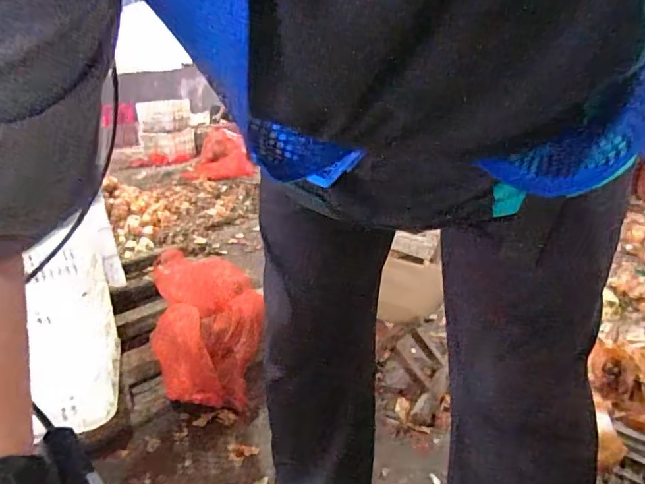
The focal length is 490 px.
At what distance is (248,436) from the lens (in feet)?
3.504

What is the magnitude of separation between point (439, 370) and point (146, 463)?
2.289 ft

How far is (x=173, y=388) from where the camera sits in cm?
108.6

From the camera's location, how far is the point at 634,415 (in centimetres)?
63.0

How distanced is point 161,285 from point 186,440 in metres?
0.470

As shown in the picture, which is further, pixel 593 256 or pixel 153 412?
pixel 153 412

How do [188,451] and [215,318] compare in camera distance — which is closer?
[188,451]

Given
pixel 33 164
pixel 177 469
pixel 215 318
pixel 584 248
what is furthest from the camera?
pixel 215 318

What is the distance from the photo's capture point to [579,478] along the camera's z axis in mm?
495

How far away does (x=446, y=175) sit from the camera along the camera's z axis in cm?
44.7

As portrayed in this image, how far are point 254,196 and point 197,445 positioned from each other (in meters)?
1.974

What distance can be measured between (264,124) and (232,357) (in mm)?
974

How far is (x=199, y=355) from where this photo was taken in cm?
107.0

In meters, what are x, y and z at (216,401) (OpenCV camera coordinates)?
(-0.231, 0.346, 1.074)

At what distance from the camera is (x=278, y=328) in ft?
2.050

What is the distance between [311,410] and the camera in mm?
700

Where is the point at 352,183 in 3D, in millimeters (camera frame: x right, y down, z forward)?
(30, -58, 494)

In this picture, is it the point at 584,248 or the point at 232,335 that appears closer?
the point at 584,248

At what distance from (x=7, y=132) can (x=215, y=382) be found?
36.65 inches

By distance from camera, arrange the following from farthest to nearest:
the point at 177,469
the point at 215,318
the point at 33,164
the point at 215,318 > the point at 177,469 > the point at 33,164

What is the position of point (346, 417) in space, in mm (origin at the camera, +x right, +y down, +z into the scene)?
(35, 256, 724)

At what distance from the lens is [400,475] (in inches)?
37.64

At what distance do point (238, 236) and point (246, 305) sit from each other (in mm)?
1204
